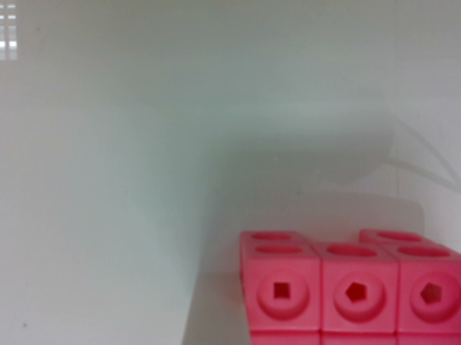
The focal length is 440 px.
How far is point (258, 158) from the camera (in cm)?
14.8
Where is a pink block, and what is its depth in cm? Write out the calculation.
Location: (359, 272)
Opposite edges: (355, 245), (355, 331)
Apparent span = 331 - 245 = 86 px
True span: about 2.4 cm
Depth = focal length * true span / apparent span = 440 * 2.4 / 86 = 12.3 cm
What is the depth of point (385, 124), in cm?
15.0
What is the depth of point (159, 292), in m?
0.149
